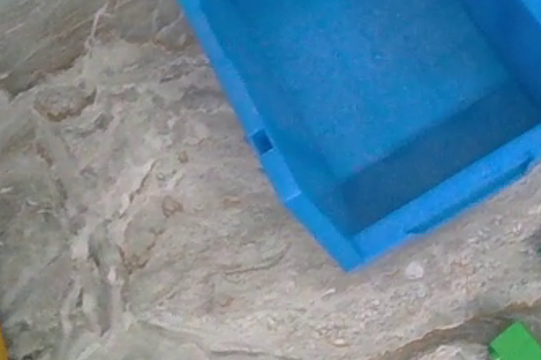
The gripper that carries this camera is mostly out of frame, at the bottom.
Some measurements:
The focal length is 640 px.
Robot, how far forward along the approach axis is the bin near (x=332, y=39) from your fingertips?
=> 334 mm
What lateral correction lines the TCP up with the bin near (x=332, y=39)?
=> right: 12 mm
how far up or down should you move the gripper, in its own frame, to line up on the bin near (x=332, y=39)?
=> down: 73 mm
